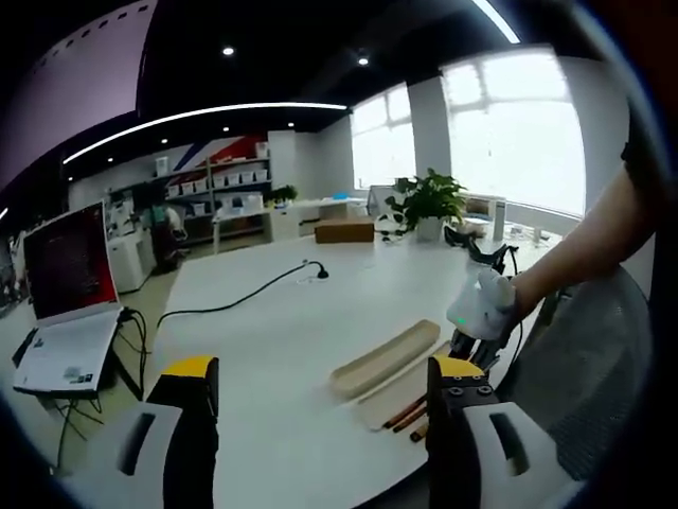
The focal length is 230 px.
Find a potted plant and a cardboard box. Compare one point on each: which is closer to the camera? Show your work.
Potted plant: pixel (431, 200), depth ≈ 99.7 cm
Cardboard box: pixel (333, 230), depth ≈ 112.7 cm
Depths: 99.7 < 112.7
Closer to the camera: potted plant
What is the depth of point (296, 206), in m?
3.229
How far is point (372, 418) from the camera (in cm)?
25.8
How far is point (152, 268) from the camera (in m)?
3.277
